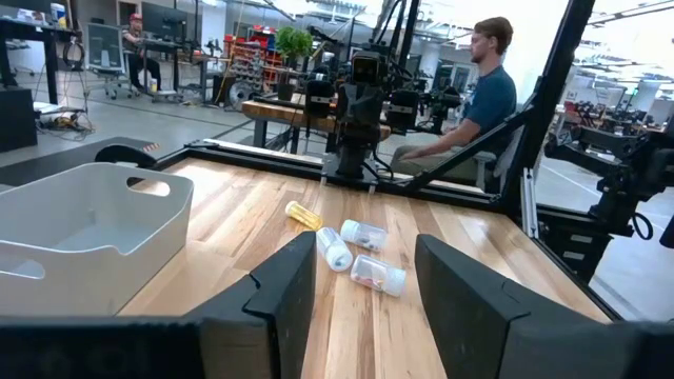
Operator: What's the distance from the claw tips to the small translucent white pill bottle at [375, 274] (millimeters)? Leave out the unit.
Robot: 326
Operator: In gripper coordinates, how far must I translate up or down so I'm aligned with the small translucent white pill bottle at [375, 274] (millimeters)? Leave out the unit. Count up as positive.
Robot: -184
